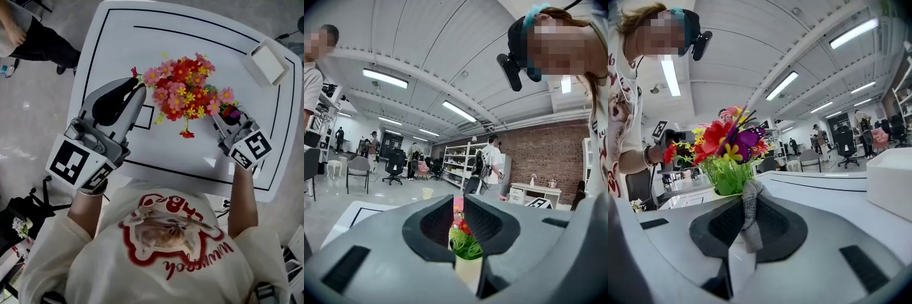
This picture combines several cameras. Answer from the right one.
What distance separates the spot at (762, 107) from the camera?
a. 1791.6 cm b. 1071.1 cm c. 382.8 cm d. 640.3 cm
c
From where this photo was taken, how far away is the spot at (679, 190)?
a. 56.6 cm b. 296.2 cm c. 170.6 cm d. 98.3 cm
b
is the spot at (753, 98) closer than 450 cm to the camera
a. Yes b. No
a
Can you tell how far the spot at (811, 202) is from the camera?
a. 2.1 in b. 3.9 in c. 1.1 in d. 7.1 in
d
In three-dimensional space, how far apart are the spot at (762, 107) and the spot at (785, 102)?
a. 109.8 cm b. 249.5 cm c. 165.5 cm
a
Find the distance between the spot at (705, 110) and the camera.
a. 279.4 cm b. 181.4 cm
a
